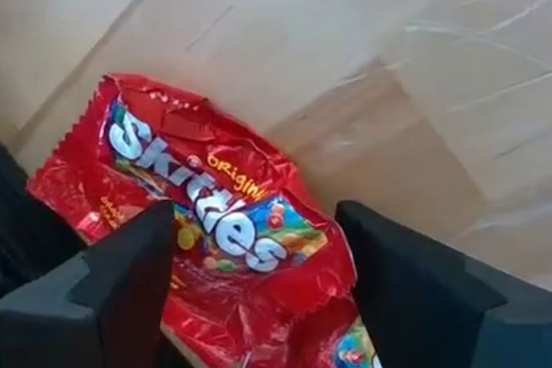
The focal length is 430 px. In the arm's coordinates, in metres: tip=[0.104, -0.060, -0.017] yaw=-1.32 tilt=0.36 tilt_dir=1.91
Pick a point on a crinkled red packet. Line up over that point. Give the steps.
Crinkled red packet: at (154, 147)
Spot straight below the gripper: (257, 218)
Gap right in the image ≈ -0.023 m
Gap up in the image ≈ 0.020 m
Image right, in the arm's axes = (cos(yaw), sin(yaw)) = (cos(-1.32), sin(-1.32)) = (0.248, -0.969)
Image up, in the arm's axes = (-sin(yaw), cos(yaw)) = (0.969, 0.248)
Move = gap right × image right + gap up × image up = -0.023 × (0.248, -0.969) + 0.020 × (0.969, 0.248) = (0.014, 0.027) m
Target = tip + move = (0.104, -0.060) + (0.014, 0.027) = (0.118, -0.033) m
Length of the move = √(0.014² + 0.027²) = 0.030 m
Lined up before moving (within 0.02 m)? 0.030 ≥ 0.02, so no
